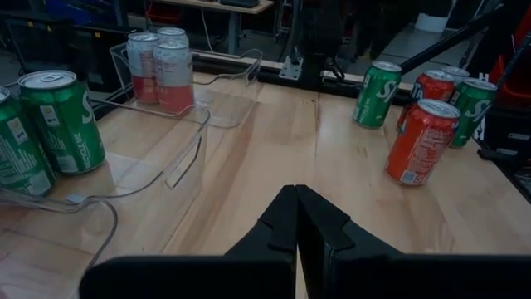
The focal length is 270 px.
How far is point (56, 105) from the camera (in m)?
0.299
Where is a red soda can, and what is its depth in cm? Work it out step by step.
Pixel: (143, 41)
Edges: (141, 101), (142, 32)
Size in pixels = √((142 − 141)² + (101 − 32)²) = 69 px
Actual size ≈ 12.7 cm
Distance from the camera = focal length × actual size ÷ size in pixels = 270 × 12.7 ÷ 69 = 49.7 cm
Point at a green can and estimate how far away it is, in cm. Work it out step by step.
Pixel: (54, 96)
Edges: (42, 72), (88, 170)
Size in pixels = √((88 − 42)² + (170 − 72)²) = 108 px
Actual size ≈ 12.9 cm
Distance from the camera = focal length × actual size ÷ size in pixels = 270 × 12.9 ÷ 108 = 32.2 cm
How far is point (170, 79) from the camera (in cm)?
47.4
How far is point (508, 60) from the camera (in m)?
1.314
